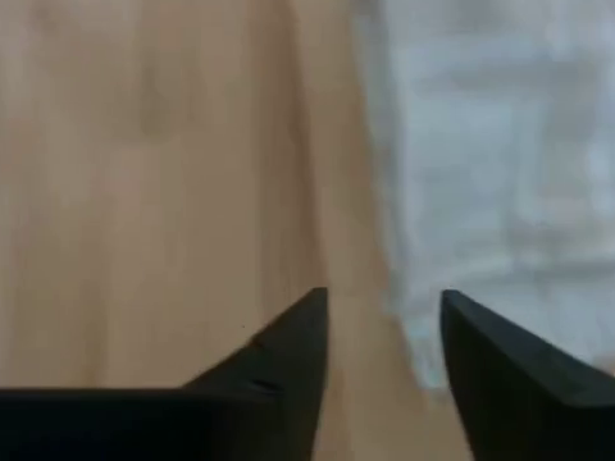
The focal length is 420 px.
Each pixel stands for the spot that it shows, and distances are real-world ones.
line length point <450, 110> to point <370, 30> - 52 mm.
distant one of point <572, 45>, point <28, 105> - Point <28, 105>.
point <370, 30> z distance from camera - 176 mm.
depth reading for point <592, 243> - 131 mm.
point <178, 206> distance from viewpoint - 183 mm.
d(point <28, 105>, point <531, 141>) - 238 mm.
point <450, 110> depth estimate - 157 mm.
